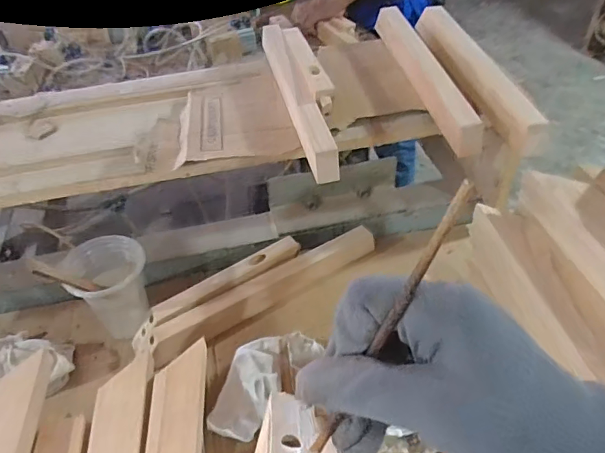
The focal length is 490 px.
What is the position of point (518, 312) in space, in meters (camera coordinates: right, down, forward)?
(0.253, 0.101, 0.572)

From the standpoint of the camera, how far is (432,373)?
18.5 cm

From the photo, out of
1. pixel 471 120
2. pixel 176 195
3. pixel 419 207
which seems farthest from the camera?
pixel 176 195

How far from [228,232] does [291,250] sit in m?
0.138

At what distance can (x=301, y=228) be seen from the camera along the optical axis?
35.59 inches

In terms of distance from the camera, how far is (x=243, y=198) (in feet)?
7.667

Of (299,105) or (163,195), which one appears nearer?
(299,105)

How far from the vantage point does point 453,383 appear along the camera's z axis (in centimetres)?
18.2

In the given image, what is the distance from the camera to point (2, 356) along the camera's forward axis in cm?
71.6

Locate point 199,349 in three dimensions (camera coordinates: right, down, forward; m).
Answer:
(-0.128, 0.153, 0.605)

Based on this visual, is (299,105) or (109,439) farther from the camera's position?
(299,105)

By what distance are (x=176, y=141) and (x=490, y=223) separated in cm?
45.3

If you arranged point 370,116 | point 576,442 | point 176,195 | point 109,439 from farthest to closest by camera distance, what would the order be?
1. point 176,195
2. point 370,116
3. point 109,439
4. point 576,442

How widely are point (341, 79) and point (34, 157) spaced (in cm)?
52.0

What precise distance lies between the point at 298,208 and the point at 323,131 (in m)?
0.303

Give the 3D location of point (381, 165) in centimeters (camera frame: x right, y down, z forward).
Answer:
(15.4, -11.8, 94.8)

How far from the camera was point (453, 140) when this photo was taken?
0.656m

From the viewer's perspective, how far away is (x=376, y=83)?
83.7 centimetres

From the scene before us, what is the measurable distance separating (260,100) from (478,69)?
1.134ft

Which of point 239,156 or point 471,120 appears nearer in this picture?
point 471,120

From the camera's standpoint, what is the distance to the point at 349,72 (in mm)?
870

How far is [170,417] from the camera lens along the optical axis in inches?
21.20

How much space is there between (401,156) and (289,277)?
100.8 cm
